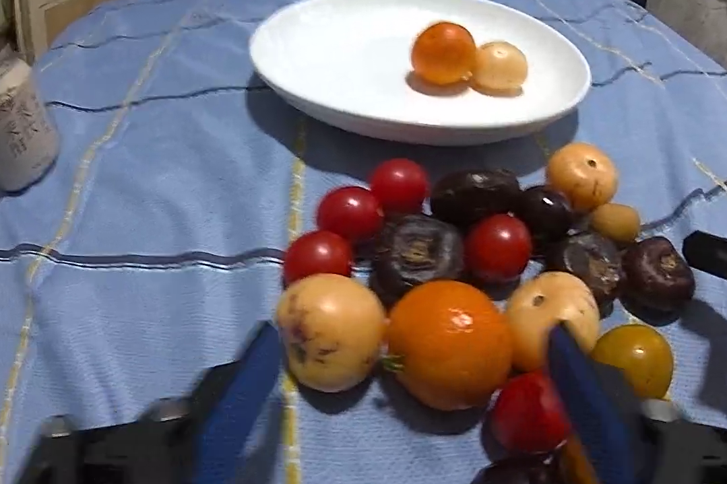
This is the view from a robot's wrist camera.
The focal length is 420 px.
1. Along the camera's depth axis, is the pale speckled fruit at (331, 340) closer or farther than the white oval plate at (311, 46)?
Closer
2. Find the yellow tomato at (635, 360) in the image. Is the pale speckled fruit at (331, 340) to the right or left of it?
Left
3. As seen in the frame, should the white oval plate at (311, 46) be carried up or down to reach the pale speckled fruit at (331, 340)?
Down
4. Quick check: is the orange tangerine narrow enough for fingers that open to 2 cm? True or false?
False
